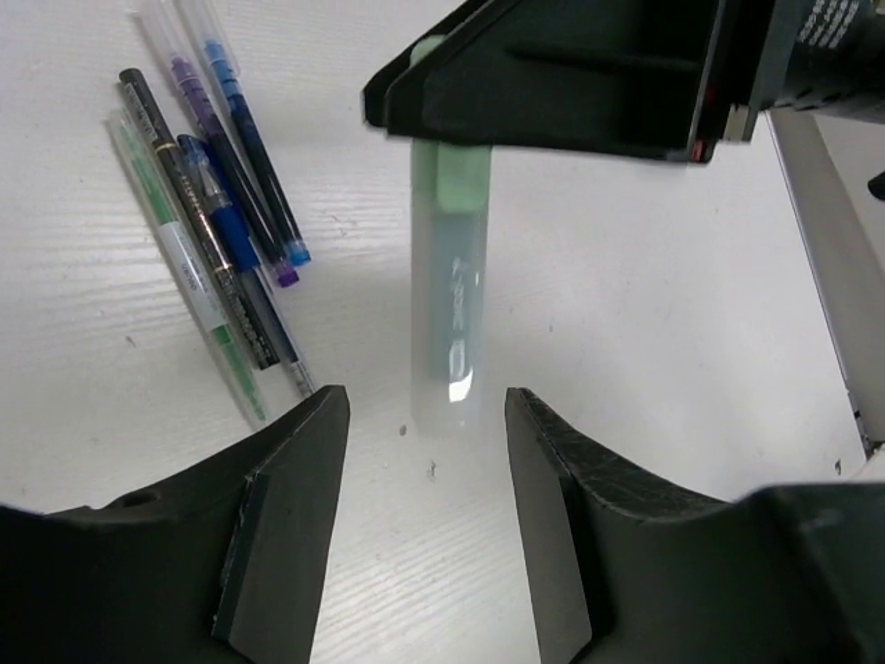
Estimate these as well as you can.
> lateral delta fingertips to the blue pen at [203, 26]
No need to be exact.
left: 11 cm
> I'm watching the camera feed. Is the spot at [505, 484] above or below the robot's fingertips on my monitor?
below
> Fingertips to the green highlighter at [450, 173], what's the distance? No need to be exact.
6 cm
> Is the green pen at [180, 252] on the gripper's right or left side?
left
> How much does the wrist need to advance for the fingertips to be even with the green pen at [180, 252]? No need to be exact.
9 cm
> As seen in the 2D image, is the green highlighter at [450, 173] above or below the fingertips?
above
